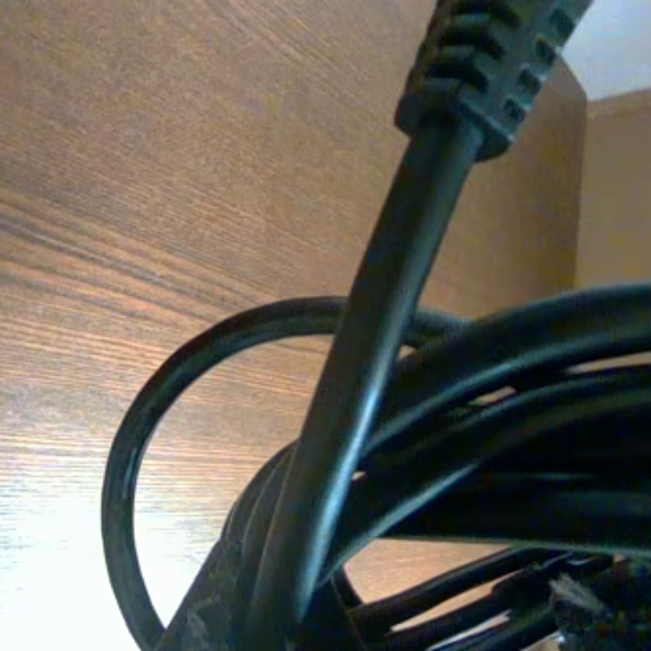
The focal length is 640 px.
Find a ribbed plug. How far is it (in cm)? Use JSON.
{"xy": [494, 41], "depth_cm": 7.7}
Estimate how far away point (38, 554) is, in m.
0.28
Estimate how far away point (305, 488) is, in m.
0.08
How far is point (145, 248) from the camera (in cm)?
31.2
